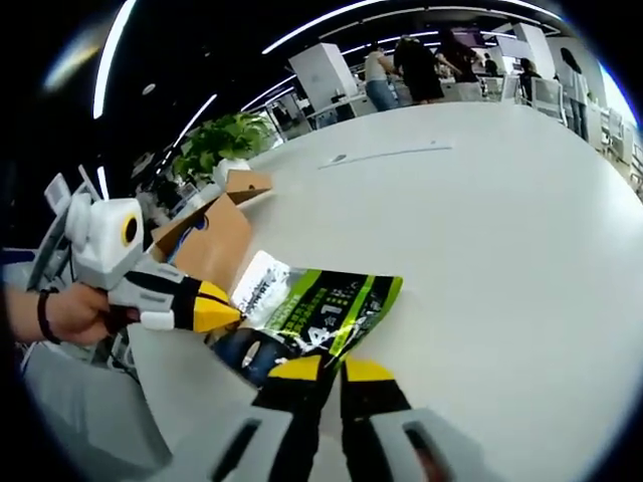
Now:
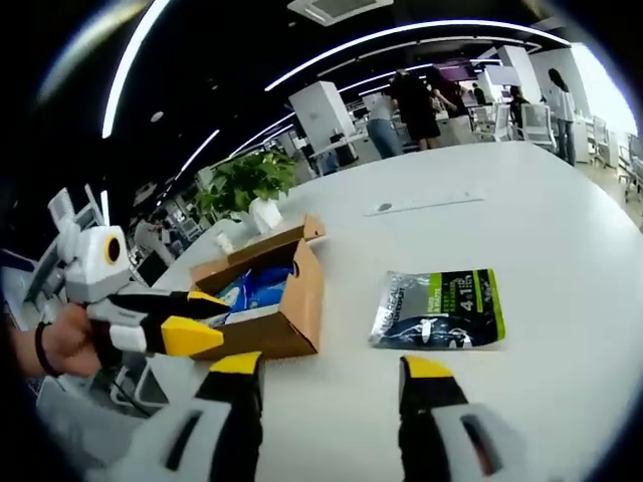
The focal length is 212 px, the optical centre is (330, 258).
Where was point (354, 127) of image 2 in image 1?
[356, 88]
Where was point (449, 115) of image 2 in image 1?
[456, 81]
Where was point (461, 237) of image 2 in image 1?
[403, 186]
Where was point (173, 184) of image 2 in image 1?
[172, 150]
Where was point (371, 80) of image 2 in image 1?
[376, 44]
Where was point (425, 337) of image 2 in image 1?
hidden
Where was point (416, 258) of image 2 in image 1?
[341, 209]
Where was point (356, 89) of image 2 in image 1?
[360, 52]
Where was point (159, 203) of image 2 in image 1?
[158, 171]
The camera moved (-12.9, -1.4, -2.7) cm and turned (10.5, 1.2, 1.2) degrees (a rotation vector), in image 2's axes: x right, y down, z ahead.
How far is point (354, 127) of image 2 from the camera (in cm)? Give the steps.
In image 1: (356, 88)
Lens distortion: too large to triangulate
Depth by eye ≈ 508.8 cm
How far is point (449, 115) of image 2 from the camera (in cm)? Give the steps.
In image 1: (456, 81)
Lens distortion: too large to triangulate
Depth by eye ≈ 189.2 cm
